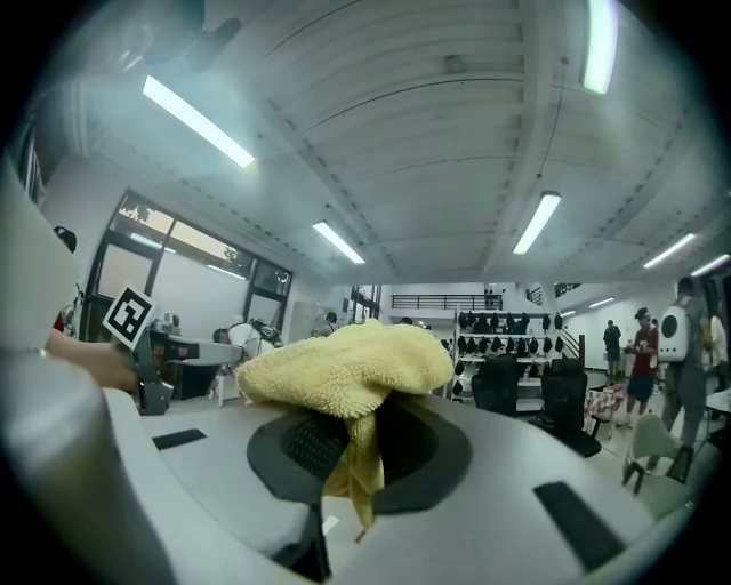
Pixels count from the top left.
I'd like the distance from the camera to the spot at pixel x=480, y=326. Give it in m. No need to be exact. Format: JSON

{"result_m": 2.72}

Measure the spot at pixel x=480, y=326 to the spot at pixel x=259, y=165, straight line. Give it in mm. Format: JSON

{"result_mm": 3994}

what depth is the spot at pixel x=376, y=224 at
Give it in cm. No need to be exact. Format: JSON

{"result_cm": 251}

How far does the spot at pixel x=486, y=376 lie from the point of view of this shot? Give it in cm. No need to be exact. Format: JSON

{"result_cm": 123}

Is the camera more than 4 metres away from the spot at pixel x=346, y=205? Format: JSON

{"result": false}

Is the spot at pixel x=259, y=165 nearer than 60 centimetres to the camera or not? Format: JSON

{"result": false}

